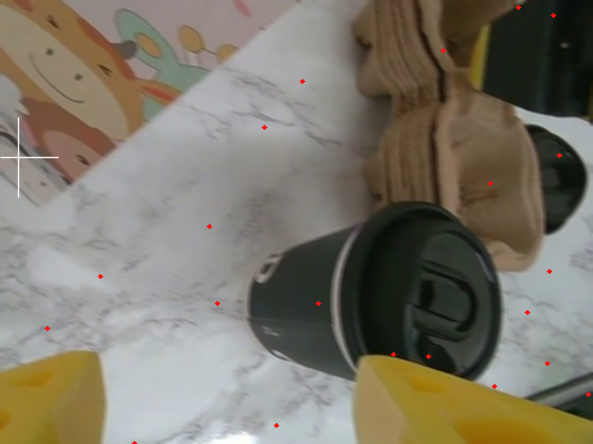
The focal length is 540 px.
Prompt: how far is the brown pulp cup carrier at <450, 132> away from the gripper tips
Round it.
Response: 0.29 metres

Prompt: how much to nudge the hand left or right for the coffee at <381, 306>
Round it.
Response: 0.06 metres right

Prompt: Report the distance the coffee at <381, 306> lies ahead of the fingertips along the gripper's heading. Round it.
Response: 0.10 metres

